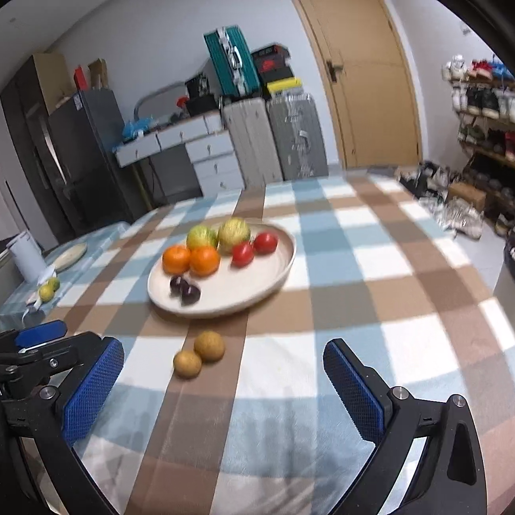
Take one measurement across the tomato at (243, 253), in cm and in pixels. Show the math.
True size ≈ 3.3 cm
Edge pixels: (243, 242), (243, 267)
Size in the image = 267 − 242 = 25 px
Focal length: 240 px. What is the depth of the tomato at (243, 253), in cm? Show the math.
Depth = focal length × true size ÷ size in the image = 240 × 3.3 ÷ 25 = 31.7 cm
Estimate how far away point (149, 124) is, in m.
1.93
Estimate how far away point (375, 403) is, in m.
0.06
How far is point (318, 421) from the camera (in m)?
0.15
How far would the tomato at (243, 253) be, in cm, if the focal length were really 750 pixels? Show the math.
Depth = focal length × true size ÷ size in the image = 750 × 3.3 ÷ 25 = 99.0 cm
